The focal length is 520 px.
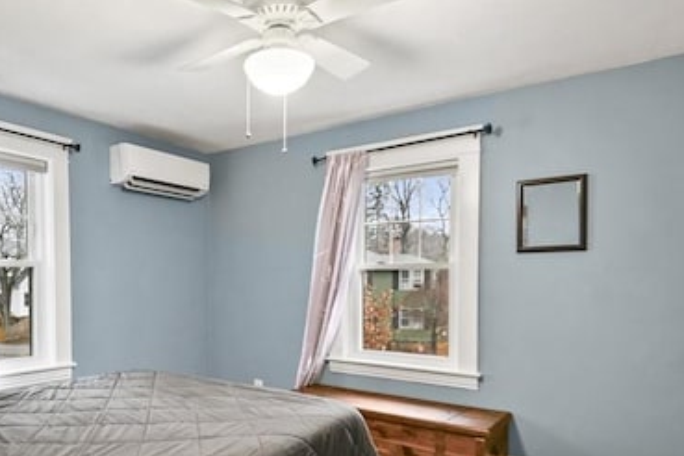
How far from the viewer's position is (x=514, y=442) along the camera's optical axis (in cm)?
313

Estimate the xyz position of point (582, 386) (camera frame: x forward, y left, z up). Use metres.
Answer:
(3.01, -1.30, -0.89)

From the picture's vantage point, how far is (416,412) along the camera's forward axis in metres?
3.08

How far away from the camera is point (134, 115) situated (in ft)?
11.4

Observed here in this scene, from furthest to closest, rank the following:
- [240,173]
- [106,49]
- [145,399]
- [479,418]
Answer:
[240,173]
[479,418]
[106,49]
[145,399]

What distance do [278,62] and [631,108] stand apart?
79.6 inches

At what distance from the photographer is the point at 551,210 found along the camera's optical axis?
3.19m

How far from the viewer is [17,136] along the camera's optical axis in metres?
2.96

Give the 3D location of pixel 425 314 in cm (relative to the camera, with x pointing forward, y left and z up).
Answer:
(356, -53, -60)

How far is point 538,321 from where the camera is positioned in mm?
3158

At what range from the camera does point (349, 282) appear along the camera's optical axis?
3.74 m

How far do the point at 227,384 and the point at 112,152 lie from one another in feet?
6.82

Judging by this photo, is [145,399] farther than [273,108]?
No

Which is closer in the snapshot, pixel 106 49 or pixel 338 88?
pixel 106 49

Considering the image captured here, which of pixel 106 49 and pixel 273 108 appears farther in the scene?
pixel 273 108

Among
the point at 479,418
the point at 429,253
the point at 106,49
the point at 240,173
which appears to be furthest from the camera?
the point at 240,173

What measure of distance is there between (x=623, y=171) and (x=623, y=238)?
351 mm

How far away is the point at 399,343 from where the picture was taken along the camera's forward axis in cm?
364

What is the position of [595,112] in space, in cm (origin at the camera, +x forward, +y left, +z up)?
(315, -132, 59)

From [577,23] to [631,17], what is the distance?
8.0 inches

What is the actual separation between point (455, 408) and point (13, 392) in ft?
8.14

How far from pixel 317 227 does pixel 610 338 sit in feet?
6.18

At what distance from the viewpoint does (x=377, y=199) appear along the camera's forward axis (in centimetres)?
383
